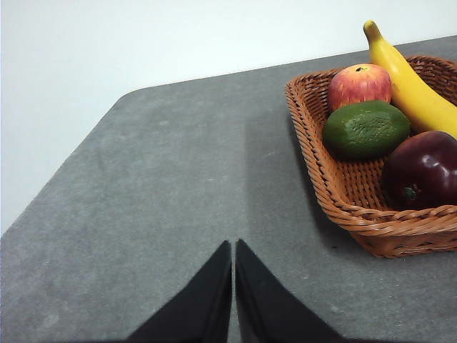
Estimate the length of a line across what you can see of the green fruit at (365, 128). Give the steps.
Physical size ≈ 5.6 cm
Endpoints: (362, 102), (370, 158)
Size in the image = √((370 - 362)² + (158 - 102)²) = 57 px
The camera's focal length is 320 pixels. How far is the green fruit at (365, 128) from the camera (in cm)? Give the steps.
Distance = focal length × physical size / size in the image = 320 × 5.6 / 57 = 31.4 cm
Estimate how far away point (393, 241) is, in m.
0.216
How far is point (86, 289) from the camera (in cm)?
27.0
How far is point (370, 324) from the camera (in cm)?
20.6
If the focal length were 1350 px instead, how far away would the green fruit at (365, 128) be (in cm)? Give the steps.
Distance = focal length × physical size / size in the image = 1350 × 5.6 / 57 = 132.6 cm
